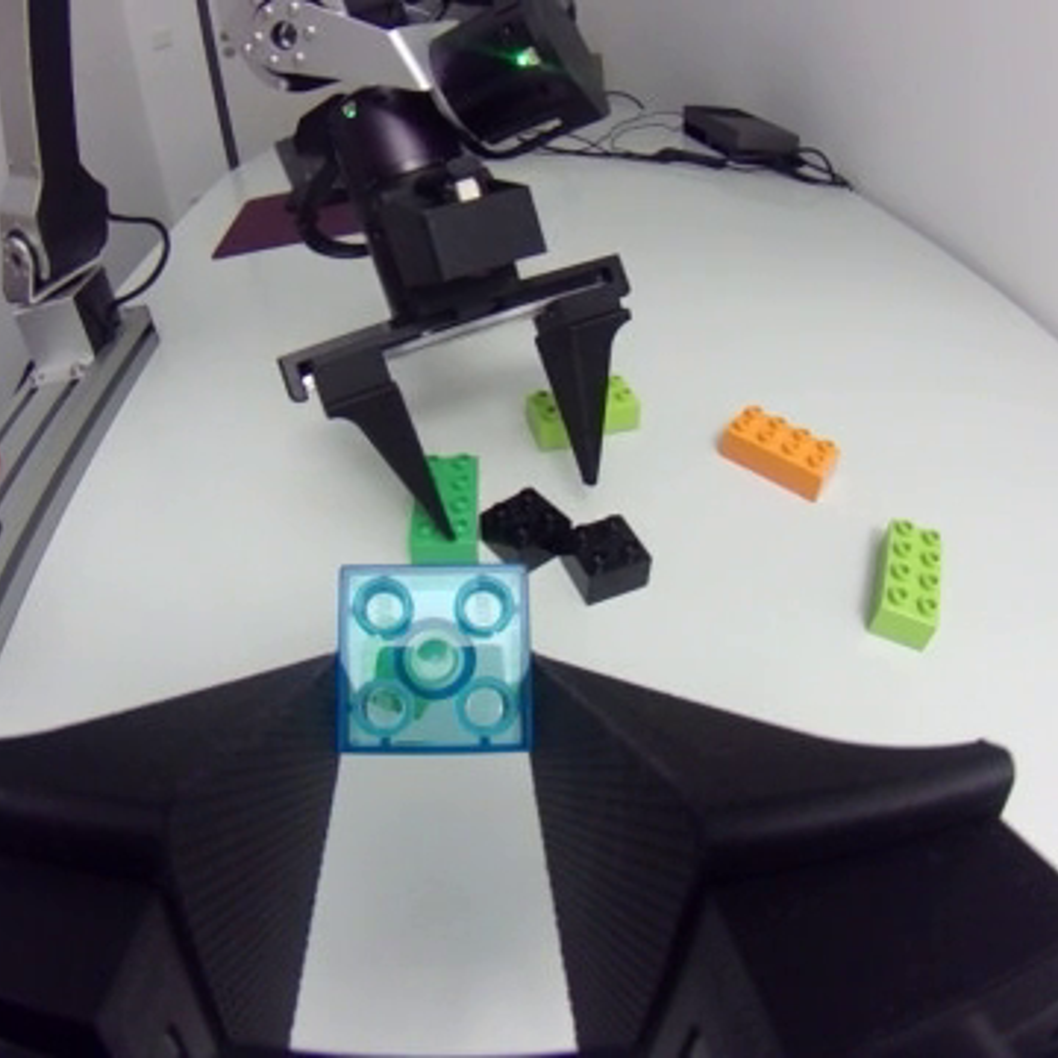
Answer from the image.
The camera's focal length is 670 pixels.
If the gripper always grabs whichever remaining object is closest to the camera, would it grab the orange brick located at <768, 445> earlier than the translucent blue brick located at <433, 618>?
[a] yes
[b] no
b
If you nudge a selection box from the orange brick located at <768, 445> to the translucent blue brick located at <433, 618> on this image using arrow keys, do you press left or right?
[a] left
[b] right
a
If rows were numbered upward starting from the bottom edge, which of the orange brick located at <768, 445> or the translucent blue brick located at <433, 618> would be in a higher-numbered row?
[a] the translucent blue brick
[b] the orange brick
b
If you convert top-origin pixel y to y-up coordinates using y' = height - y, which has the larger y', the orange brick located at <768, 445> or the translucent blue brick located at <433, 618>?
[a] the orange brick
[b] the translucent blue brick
a
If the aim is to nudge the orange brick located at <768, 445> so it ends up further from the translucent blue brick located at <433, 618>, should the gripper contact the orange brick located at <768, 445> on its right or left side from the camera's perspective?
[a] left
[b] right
a
